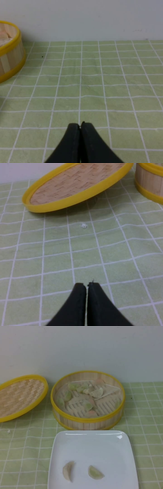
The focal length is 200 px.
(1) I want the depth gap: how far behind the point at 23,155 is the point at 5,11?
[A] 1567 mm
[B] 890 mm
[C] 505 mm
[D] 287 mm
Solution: [D]
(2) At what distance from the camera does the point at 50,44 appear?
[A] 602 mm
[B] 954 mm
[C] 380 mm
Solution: [A]
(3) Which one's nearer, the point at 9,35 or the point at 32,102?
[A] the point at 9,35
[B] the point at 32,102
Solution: [B]
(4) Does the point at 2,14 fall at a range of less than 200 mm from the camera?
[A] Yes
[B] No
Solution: [B]
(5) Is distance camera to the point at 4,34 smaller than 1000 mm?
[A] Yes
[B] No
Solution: [A]
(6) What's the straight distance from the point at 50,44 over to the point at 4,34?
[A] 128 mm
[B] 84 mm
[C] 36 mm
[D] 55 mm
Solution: [A]
